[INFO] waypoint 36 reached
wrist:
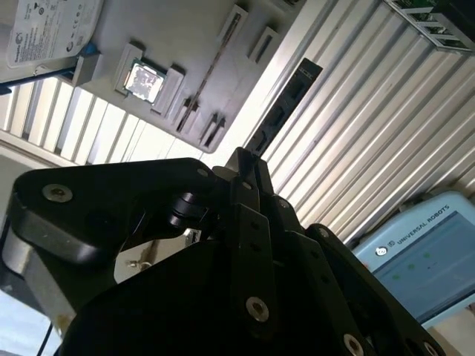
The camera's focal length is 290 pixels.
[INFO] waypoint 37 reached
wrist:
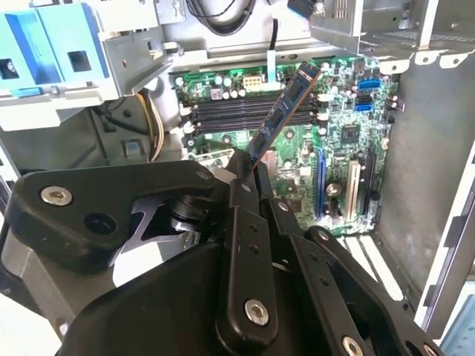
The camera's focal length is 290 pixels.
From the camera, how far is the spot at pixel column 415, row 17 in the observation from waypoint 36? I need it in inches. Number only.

10.9

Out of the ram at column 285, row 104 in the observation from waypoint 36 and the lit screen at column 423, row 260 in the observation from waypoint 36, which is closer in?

ram

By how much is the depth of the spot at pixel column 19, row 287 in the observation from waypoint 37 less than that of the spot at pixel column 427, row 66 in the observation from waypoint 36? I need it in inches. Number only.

9.8

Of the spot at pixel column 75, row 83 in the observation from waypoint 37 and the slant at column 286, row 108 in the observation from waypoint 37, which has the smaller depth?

slant at column 286, row 108 in the observation from waypoint 37

